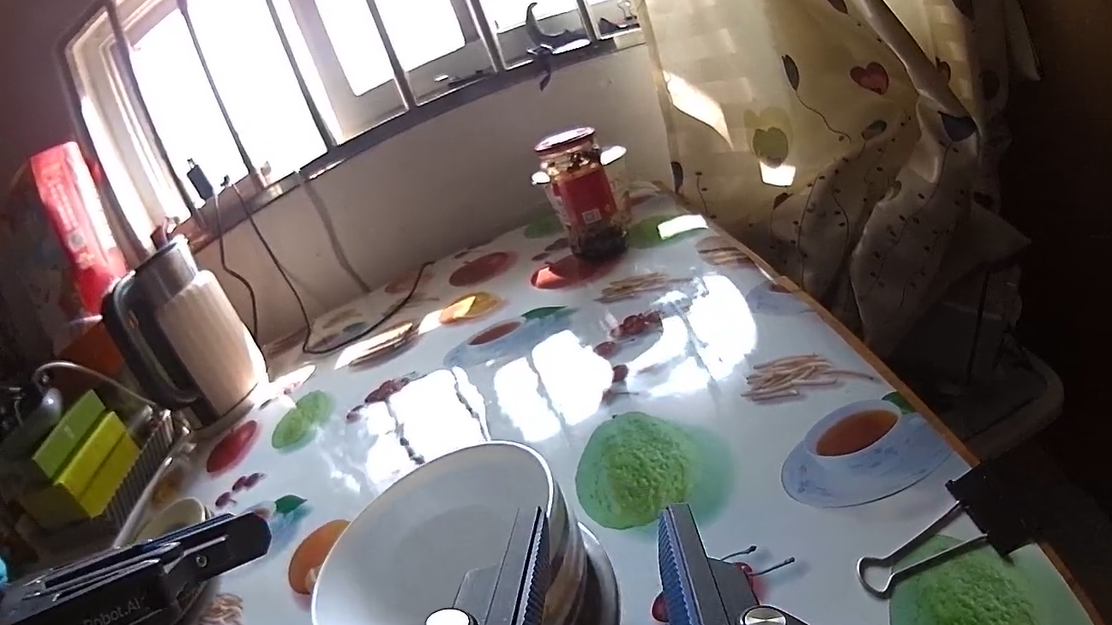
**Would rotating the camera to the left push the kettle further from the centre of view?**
no

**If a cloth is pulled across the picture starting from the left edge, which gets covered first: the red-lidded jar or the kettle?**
the kettle

